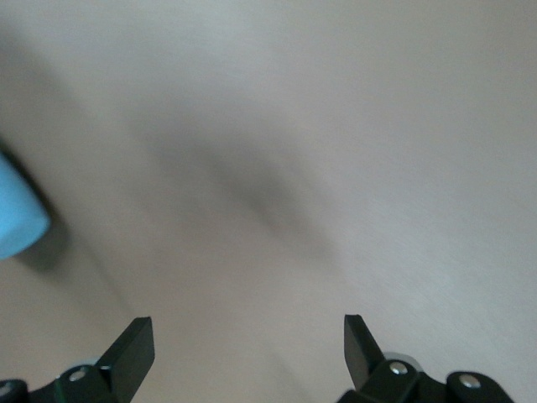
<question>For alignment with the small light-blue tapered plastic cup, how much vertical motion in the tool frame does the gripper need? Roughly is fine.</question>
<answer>Up 0.03m</answer>
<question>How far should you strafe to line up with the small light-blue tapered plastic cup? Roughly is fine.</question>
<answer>Left 0.19m</answer>
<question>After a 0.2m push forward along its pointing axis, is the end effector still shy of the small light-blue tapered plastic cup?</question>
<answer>No</answer>
